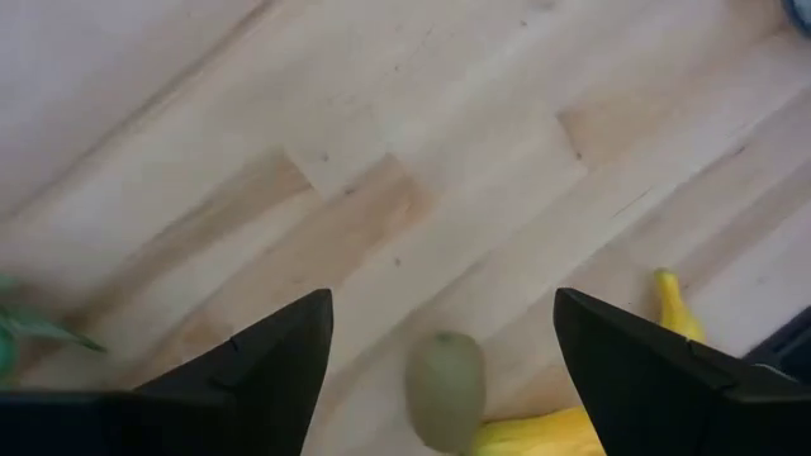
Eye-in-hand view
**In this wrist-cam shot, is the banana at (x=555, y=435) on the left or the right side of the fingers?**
Right.

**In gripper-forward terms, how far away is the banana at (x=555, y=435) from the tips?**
4.0 in.

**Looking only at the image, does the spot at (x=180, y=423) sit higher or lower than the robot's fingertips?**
Lower.

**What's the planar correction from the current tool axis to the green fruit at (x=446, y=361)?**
Right 0.4 in and down 3.4 in.

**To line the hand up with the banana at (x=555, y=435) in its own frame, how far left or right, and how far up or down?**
Right 3.2 in and down 6.0 in.

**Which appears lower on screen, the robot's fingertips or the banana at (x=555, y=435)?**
The banana at (x=555, y=435).

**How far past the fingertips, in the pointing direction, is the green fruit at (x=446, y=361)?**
3.5 in.

